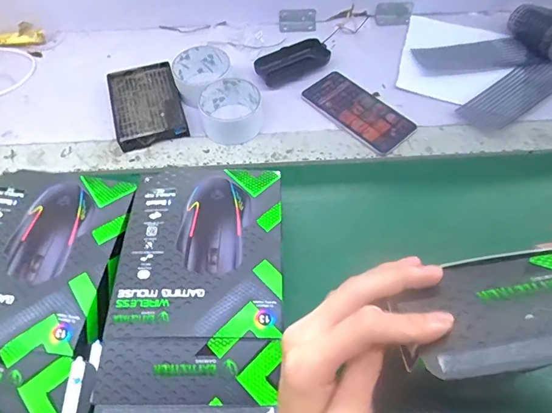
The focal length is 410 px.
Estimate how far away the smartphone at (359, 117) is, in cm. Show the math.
Edge pixels: (315, 82), (401, 142)
True span across the line of sight ~ 14.9 cm
Span in the image = sqrt((401 - 315)**2 + (142 - 82)**2) = 105 px
Distance = focal length * true span / span in the image = 410 * 14.9 / 105 = 58.2 cm
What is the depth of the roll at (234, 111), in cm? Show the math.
Edge pixels: (230, 77), (230, 145)
True span across the line of sight ~ 9.2 cm
Span in the image = 145 - 77 = 68 px
Distance = focal length * true span / span in the image = 410 * 9.2 / 68 = 55.5 cm
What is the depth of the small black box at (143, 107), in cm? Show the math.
Edge pixels: (132, 68), (150, 145)
True span across the line of sight ~ 11.1 cm
Span in the image = sqrt((150 - 132)**2 + (145 - 68)**2) = 79 px
Distance = focal length * true span / span in the image = 410 * 11.1 / 79 = 57.6 cm
